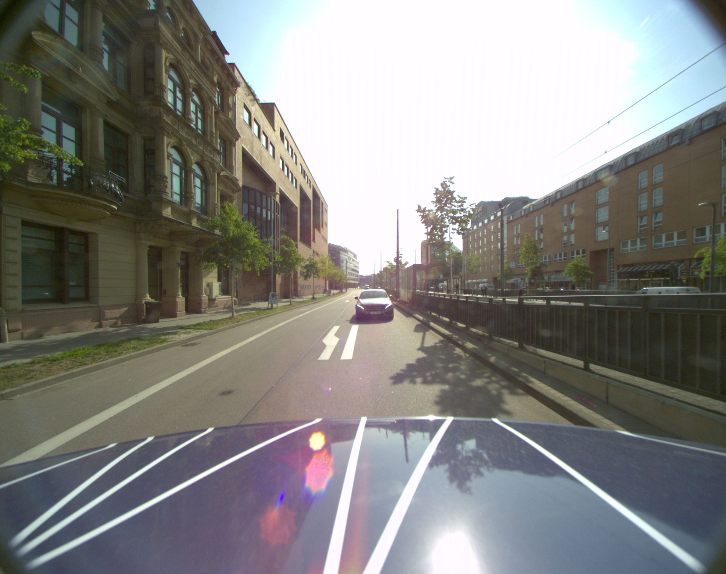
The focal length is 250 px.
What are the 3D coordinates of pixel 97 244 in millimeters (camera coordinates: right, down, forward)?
(-9778, -1655, 9348)

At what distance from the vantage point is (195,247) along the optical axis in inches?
572

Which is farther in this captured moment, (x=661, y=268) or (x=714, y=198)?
(x=661, y=268)

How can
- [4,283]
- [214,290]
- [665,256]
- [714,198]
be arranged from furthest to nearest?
[665,256], [714,198], [214,290], [4,283]

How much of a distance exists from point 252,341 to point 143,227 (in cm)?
746

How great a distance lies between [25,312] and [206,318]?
20.5 feet

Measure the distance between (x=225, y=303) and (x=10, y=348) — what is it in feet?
34.6

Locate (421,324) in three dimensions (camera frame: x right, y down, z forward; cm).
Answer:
(230, 138, 1027)

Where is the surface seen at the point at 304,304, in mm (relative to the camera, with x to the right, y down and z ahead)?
(-5901, 1427, 24965)

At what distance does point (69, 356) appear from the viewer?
6228 mm

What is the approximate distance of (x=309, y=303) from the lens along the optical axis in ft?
87.6

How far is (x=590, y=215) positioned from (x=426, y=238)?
45.0 meters

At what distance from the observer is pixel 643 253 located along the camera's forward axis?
1256 inches

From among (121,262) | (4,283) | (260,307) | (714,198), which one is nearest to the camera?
(4,283)

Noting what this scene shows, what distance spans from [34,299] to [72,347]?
8.08ft

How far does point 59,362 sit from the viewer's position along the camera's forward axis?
584 centimetres

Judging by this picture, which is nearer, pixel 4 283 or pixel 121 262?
pixel 4 283

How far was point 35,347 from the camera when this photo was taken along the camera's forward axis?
704cm

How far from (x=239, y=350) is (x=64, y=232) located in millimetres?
7423

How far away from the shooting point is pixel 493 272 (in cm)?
7081

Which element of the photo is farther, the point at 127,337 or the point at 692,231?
the point at 692,231

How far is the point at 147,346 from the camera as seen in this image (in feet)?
24.7

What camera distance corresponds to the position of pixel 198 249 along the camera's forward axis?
14.5 meters
